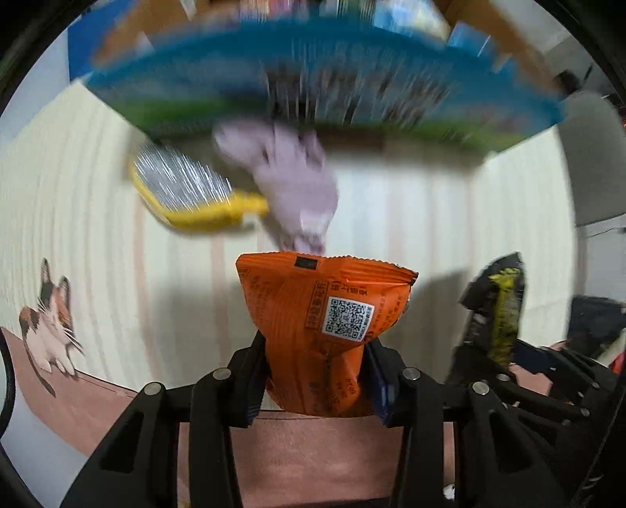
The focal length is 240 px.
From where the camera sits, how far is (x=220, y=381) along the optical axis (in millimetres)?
69

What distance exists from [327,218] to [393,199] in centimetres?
5.8

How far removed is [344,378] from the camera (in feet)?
0.263

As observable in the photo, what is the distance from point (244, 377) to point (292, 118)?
0.187 metres

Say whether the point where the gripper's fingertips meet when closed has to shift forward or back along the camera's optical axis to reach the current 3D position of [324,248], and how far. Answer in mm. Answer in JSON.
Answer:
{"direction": "forward", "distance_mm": 51}

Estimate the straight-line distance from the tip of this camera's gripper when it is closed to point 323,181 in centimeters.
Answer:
10.6

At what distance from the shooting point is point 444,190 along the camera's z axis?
0.187 m

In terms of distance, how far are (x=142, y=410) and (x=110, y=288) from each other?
18.1 cm

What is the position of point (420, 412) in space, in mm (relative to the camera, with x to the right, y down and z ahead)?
(29, 42, 53)

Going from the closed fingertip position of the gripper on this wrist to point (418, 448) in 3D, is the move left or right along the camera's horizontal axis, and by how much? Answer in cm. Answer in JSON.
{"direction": "right", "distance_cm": 2.5}

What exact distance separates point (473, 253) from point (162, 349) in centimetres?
29.8

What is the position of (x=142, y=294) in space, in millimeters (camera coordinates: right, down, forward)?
(-151, 28, 169)

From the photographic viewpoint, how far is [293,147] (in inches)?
6.77

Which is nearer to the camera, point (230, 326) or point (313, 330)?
point (313, 330)

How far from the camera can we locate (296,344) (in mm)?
79

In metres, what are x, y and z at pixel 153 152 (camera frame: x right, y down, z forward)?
(-0.142, -0.097, 0.161)

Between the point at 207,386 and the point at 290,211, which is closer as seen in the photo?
the point at 207,386

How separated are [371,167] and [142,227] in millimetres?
202

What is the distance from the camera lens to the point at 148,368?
172 millimetres

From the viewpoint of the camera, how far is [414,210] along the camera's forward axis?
7.30 inches

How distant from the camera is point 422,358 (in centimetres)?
20.1

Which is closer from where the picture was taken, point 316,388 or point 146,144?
point 316,388

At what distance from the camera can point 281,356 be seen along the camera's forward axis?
0.268ft

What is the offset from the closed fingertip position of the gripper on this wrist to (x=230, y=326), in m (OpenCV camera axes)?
(-0.068, 0.016, 0.050)

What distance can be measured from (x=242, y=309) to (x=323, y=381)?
0.119m
